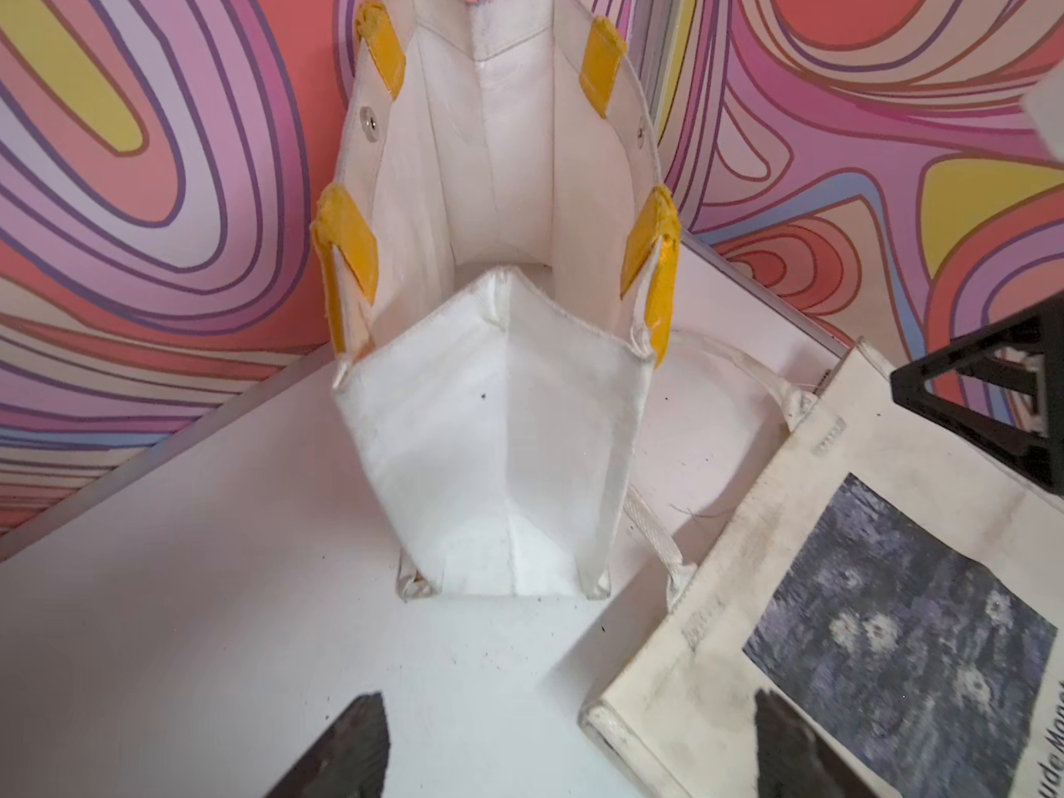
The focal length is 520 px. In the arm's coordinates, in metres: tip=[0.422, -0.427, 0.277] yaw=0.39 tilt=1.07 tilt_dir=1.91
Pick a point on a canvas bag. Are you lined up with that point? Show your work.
Canvas bag: pixel (497, 226)
Going straight down, the gripper lands at: (527, 784)
Gap right in the picture ≈ -0.044 m
Gap up in the picture ≈ 0.403 m
Picture right, in the arm's axes = (cos(yaw), sin(yaw)) = (cos(0.39), sin(0.39)) = (0.925, 0.380)
Picture up, in the arm's axes = (-sin(yaw), cos(yaw)) = (-0.380, 0.925)
Move = gap right · picture right + gap up · picture up = -0.044 · (0.925, 0.380) + 0.403 · (-0.380, 0.925) = (-0.194, 0.356) m
Goal = tip + move = (0.422, -0.427) + (-0.194, 0.356) = (0.228, -0.071) m
Distance to move = √((-0.194)² + 0.356²) = 0.405 m
Lined up (within 0.02 m)? 0.405 ≥ 0.02, so no
